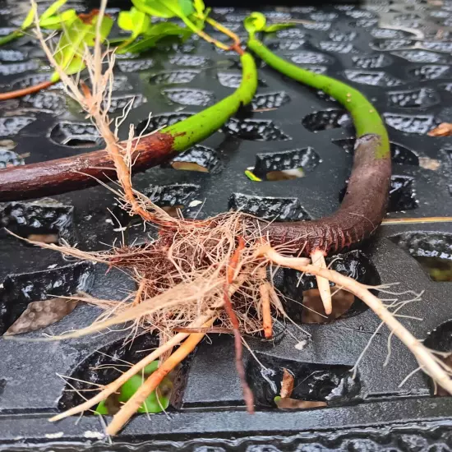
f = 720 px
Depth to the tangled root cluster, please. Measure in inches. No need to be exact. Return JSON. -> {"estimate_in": 8}
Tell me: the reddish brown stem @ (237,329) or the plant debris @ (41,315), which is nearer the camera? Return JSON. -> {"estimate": "reddish brown stem"}
